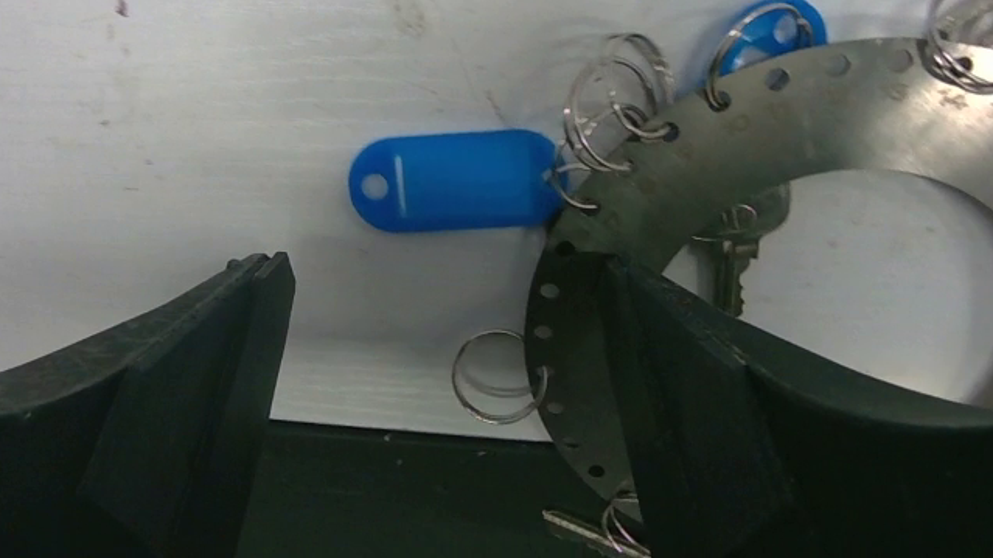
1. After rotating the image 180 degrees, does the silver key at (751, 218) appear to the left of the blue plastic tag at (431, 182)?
Yes
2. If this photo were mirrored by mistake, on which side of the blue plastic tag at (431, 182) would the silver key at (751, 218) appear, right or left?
Left
